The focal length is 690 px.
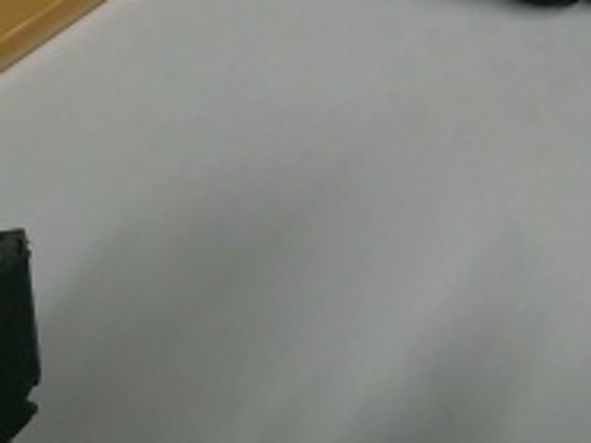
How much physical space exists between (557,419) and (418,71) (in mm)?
103

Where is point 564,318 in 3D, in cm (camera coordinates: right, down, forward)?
(6.5, 2.3, 16.8)

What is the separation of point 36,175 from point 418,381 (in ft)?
0.352

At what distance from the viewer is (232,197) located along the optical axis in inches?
6.94

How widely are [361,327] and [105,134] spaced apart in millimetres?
84

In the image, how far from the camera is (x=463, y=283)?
0.170m

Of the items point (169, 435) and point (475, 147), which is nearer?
point (169, 435)

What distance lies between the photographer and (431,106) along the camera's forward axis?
0.197m

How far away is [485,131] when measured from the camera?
193 mm

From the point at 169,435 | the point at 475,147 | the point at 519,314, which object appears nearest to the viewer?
the point at 169,435

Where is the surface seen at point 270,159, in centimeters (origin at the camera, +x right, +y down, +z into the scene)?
(-0.7, -1.6, 18.3)

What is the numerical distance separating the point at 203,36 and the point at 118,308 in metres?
0.088

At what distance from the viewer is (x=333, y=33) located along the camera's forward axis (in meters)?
0.207

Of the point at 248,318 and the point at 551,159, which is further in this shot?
the point at 551,159

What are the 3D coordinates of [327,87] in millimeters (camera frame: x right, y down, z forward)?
(9, -39, 197)

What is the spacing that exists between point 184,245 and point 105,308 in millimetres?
24

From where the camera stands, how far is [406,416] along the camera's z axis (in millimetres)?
153

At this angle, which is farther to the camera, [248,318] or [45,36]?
[45,36]

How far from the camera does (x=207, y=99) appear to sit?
0.626 feet

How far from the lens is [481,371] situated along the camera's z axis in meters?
0.159

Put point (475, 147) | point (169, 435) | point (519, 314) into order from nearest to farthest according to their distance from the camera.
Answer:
point (169, 435) → point (519, 314) → point (475, 147)

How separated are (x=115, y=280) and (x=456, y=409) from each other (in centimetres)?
8.4

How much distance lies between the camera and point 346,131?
189 mm
